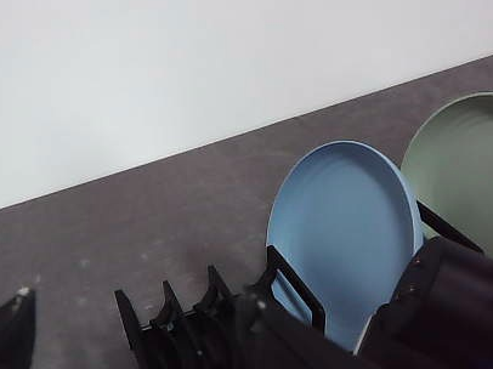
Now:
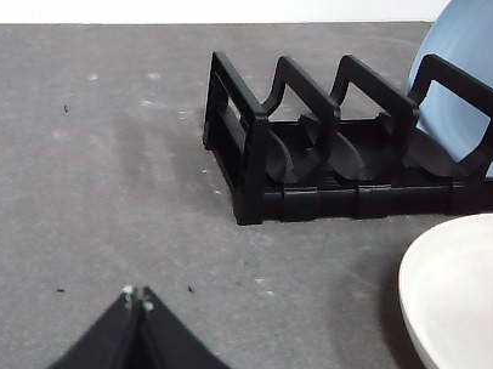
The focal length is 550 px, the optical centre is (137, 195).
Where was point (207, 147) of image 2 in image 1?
[131, 348]
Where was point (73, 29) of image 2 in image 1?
[13, 213]
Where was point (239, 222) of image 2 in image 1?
out of view
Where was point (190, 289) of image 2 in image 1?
out of view
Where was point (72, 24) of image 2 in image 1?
[11, 207]
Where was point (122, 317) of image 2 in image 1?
on the gripper
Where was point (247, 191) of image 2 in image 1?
out of view
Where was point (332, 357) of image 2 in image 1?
out of view
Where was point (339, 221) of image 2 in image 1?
out of view
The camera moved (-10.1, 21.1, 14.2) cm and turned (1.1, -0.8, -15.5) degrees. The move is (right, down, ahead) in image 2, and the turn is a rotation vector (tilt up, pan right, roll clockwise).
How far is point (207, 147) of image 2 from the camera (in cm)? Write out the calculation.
Match in image 1: (131, 348)
Lens distortion: small
Corrected for the turn = (131, 348) rotated by (-1.1, 0.8, 15.5) degrees = (96, 353)
Parallax in y = 353 − 147 = 206 px
Pixels from centre = 353 − 195 = 158 px
Depth = (focal length × move down − pixels from centre × move ahead) ÷ parallax = (550 × 21.1 − 158 × 14.2) ÷ 206 = (11605 − 2243.6) ÷ 206 = 9361.4 ÷ 206 = 45.4 cm
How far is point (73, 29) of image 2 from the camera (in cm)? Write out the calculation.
Match in image 1: (13, 213)
Lens distortion: small
Corrected for the turn = (13, 213) rotated by (-1.1, 0.8, 15.5) degrees = (19, 191)
Parallax in y = 191 − 29 = 162 px
Pixels from centre = 191 − 195 = -4 px
Depth = (focal length × move down − pixels from centre × move ahead) ÷ parallax = (550 × 21.1 − (-4) × 14.2) ÷ 162 = (11605 − (-56.8)) ÷ 162 = 11661.8 ÷ 162 = 72.0 cm
